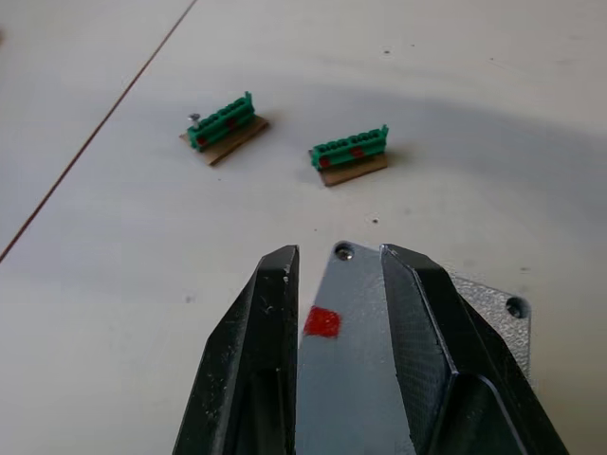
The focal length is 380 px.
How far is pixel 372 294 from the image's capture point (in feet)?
0.426

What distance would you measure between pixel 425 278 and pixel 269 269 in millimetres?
32

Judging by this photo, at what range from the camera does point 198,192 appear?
21.9cm

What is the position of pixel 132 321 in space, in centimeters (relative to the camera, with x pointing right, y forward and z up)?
(-8.1, 17.5, -4.5)

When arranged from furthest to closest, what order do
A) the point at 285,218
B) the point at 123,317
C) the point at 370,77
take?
the point at 370,77, the point at 285,218, the point at 123,317

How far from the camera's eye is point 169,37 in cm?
29.8

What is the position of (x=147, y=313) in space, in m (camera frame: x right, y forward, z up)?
(-0.075, 0.178, -0.042)

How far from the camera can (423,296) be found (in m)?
0.072

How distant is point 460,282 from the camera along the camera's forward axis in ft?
0.422

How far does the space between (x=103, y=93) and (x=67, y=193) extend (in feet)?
0.289

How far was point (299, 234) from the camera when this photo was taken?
20.6 centimetres

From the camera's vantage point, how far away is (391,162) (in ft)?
0.774

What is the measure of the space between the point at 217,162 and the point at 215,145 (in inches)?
0.44

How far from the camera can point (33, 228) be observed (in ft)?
0.660

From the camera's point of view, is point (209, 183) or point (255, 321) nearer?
point (255, 321)

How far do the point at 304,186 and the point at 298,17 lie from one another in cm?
17.9

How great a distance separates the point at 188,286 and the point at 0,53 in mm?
254

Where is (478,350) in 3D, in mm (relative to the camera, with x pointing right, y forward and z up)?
(29, 61, -20)

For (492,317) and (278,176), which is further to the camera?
(278,176)

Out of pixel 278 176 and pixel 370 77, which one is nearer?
pixel 278 176

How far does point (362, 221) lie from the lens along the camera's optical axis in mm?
212

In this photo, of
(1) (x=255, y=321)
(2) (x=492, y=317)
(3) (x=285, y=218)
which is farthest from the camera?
(3) (x=285, y=218)

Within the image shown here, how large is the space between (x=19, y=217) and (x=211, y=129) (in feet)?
0.384
